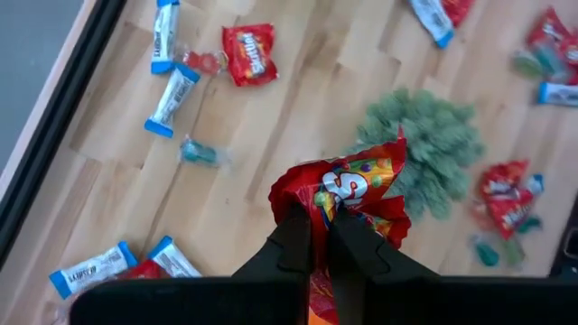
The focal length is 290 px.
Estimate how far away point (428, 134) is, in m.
0.286
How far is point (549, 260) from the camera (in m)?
0.464
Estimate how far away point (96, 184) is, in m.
0.353
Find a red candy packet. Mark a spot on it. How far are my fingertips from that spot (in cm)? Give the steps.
Where the fingertips would meet: pixel (318, 216), depth ≈ 11.0 cm
Red candy packet: pixel (247, 40), depth ≈ 36.9 cm
Ahead = object depth - fingertip depth = 36.9 - 11.0 = 25.9 cm
Right of the fingertips ≈ -6.5 cm
Down from the fingertips ≈ -17.8 cm
Straight-line distance = √(ahead² + right² + down²) = √(25.9² + (-6.5)² + (-17.8)²) = 32.1 cm
